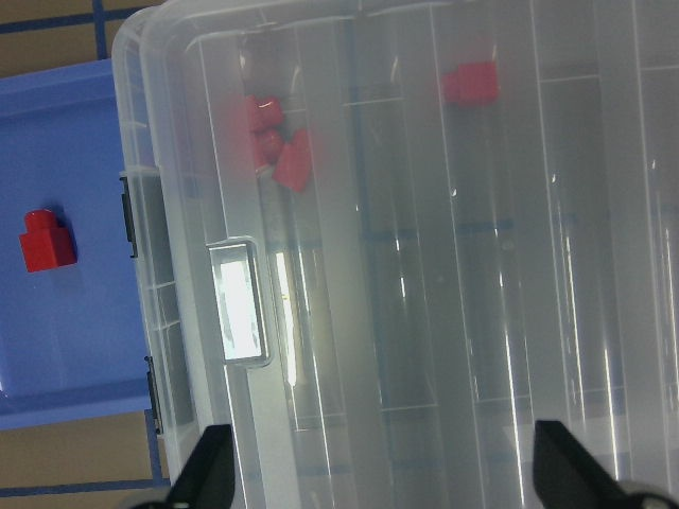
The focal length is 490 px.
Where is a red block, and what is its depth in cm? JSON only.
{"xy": [48, 240], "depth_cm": 46.6}
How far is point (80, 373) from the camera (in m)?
0.50
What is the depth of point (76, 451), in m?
0.51
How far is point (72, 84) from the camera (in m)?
0.45
